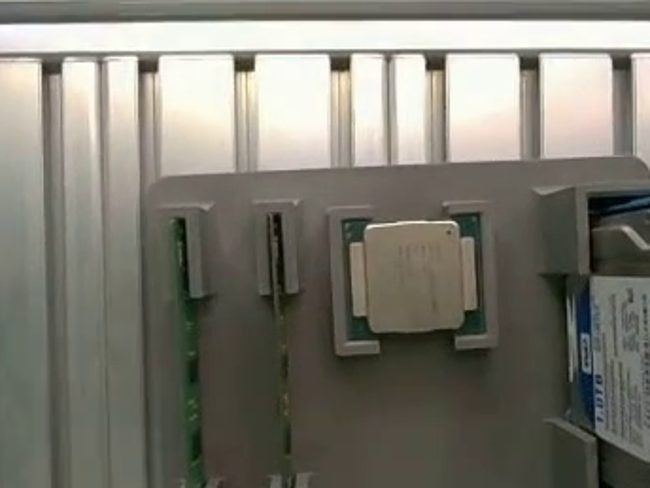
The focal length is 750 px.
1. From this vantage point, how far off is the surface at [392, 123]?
31.7 cm.
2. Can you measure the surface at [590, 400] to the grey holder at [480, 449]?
5.1 cm.
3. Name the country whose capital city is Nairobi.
Nairobi is the capital of Kenya.
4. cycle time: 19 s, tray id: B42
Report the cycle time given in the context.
19 s
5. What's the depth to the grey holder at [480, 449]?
30.3 cm.
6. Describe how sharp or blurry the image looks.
The image is slightly soft and blurry, so fine print is hard to read.
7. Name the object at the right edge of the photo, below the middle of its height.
A hard drive
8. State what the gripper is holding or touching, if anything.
No gripper is visible in the photo, and nothing is seen being held.
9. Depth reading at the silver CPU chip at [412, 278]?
29.0 cm.
